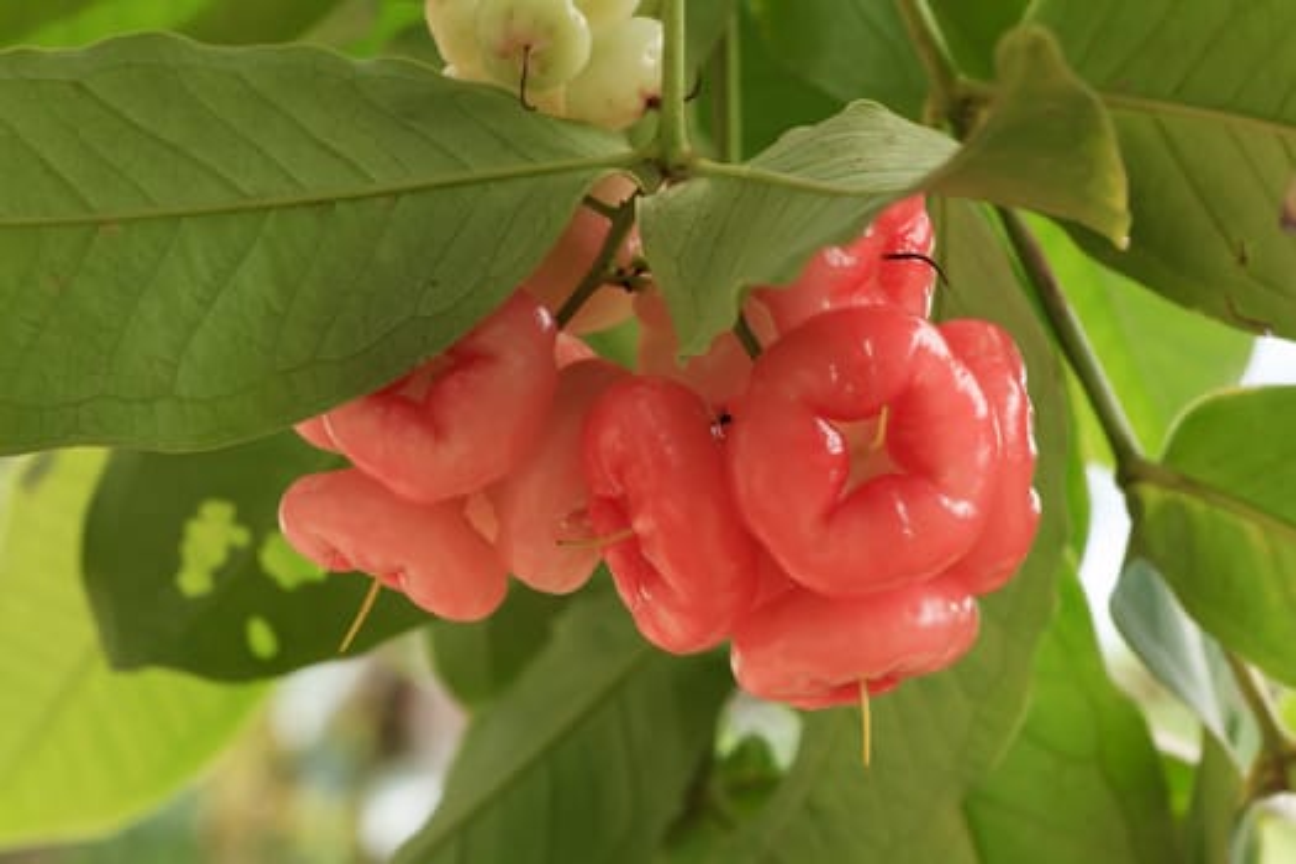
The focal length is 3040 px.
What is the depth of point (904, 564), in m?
0.450
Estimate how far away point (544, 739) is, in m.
0.665
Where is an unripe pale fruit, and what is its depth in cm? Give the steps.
Pixel: (618, 75)
Opposite edges: (588, 122), (652, 18)
Size in the image = √((652 - 588)² + (122 - 18)²) = 122 px
Physical size ≈ 2.0 cm
Depth = focal length × physical size / size in the image = 3040 × 2.0 / 122 = 49.8 cm
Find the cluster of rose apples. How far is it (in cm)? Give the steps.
Pixel: (704, 470)
Opposite edges: (290, 492), (1030, 470)
Size in the image = √((1030 - 290)² + (492 - 470)²) = 740 px
Physical size ≈ 11.3 cm
Depth = focal length × physical size / size in the image = 3040 × 11.3 / 740 = 46.4 cm
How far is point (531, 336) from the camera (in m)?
0.468
